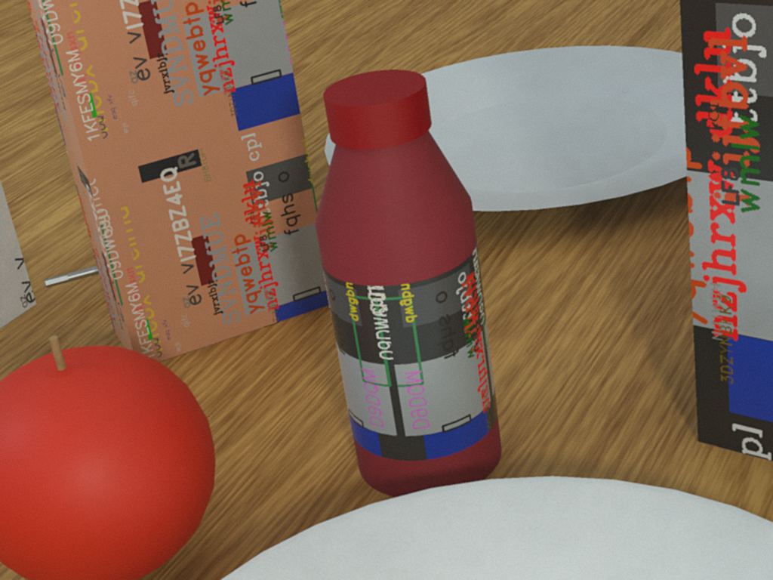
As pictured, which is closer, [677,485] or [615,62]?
[677,485]

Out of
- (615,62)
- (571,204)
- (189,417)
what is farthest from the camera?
(615,62)

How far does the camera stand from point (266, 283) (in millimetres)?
541

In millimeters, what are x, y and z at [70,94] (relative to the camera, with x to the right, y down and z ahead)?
(-111, -69, 480)

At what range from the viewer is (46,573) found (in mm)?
388

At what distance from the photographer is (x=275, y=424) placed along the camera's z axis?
0.483m

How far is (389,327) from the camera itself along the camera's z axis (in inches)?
15.90

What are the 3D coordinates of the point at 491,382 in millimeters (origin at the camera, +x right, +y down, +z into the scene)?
(33, 29, 432)

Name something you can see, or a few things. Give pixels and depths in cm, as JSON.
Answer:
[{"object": "plate", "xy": [559, 124], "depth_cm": 68.7}]

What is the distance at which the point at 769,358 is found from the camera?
1.335 ft

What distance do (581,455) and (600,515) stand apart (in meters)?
0.061

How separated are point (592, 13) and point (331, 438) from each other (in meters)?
0.470

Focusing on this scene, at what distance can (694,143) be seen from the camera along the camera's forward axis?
389mm

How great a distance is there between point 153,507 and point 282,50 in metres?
0.195

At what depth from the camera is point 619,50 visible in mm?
740

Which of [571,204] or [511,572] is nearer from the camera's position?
[511,572]

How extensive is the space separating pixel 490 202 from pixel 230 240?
0.125 meters

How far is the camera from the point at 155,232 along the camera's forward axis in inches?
20.20
